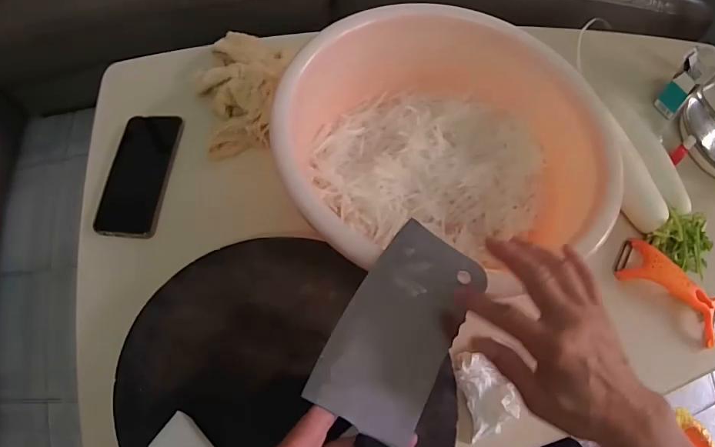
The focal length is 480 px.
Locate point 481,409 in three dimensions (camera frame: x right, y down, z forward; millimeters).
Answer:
(116, 177, 416)

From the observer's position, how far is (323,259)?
0.454 meters

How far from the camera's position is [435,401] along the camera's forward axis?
386mm

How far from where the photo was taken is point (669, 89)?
62.5 cm

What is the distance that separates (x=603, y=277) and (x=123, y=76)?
2.219 feet

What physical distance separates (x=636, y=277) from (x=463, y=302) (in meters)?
0.287

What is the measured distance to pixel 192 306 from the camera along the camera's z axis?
0.417m

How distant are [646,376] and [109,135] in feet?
2.361

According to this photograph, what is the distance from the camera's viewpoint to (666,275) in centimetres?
47.6

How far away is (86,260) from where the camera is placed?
468 millimetres

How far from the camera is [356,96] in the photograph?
564 millimetres

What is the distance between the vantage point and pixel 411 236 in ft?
1.252

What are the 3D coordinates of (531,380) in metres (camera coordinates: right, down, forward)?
(0.113, 0.104, 0.284)

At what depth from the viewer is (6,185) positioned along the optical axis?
3.348ft

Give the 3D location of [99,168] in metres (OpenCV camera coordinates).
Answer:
(-0.320, -0.068, 0.521)

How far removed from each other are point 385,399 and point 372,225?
216 mm
